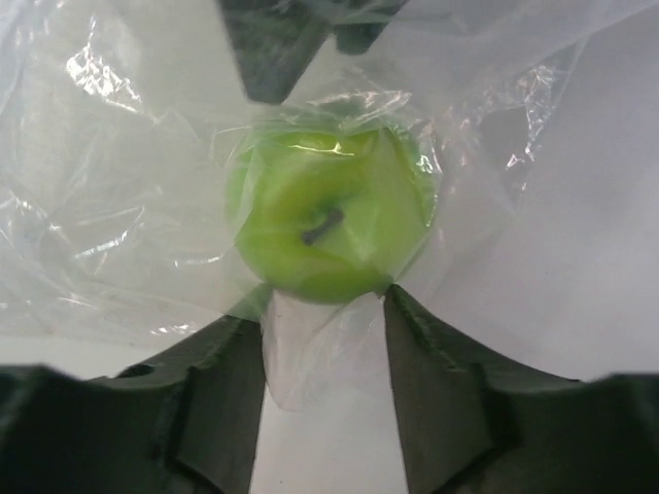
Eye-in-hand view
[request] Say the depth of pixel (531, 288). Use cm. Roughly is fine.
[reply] 23
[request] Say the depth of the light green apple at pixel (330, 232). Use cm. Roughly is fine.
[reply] 13
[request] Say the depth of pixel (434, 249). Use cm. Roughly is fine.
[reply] 21
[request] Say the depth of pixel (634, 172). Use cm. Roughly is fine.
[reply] 23
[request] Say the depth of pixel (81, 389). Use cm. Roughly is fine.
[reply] 4
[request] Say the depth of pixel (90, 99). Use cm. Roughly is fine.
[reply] 17
